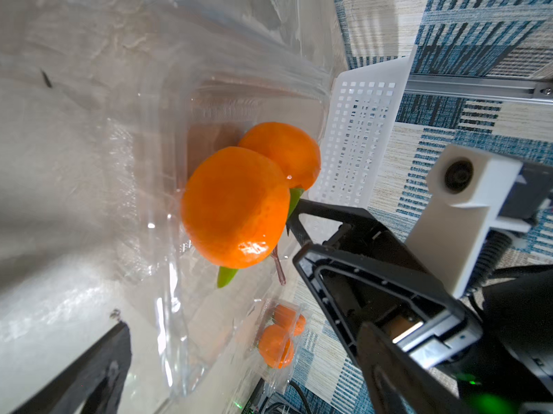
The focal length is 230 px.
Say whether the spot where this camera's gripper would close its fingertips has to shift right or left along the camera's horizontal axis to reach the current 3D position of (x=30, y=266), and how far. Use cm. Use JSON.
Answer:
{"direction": "left", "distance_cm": 7.8}

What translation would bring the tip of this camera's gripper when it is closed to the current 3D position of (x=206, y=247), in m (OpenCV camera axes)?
(-0.023, -0.029, 0.018)

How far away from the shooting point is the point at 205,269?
190 mm

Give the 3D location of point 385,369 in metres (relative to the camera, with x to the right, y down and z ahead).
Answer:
(0.038, 0.054, 0.090)

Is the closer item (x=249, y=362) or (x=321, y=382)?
(x=249, y=362)

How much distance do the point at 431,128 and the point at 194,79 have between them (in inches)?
25.60

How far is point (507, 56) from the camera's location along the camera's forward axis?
0.46 meters

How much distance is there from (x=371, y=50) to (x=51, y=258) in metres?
0.60

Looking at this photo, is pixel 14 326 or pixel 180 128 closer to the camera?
pixel 14 326

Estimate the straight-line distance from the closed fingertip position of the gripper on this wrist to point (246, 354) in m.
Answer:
0.34

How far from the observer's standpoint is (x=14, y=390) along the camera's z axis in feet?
0.26

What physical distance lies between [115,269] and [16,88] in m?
0.08

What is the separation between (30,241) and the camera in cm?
7.2

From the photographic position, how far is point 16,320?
0.07 m

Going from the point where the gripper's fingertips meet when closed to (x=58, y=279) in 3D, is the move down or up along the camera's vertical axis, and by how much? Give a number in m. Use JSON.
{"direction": "up", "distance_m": 0.020}

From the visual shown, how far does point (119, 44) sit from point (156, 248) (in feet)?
0.32

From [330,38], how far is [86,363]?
0.39 m

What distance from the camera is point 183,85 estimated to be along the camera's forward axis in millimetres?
116

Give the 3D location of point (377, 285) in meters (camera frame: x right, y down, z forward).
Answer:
(0.057, 0.042, 0.144)

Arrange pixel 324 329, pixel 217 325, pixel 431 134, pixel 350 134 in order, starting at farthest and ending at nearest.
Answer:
pixel 324 329
pixel 431 134
pixel 350 134
pixel 217 325

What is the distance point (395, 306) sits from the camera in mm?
151

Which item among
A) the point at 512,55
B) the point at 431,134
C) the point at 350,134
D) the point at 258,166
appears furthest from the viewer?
the point at 431,134

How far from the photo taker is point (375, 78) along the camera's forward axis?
14.54 inches

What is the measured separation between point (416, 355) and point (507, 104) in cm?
63.8

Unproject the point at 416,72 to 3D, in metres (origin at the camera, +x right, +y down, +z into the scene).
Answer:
(0.318, -0.291, 0.574)

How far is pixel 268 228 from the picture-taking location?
0.12 m

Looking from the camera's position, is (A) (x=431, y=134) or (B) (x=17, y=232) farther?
(A) (x=431, y=134)
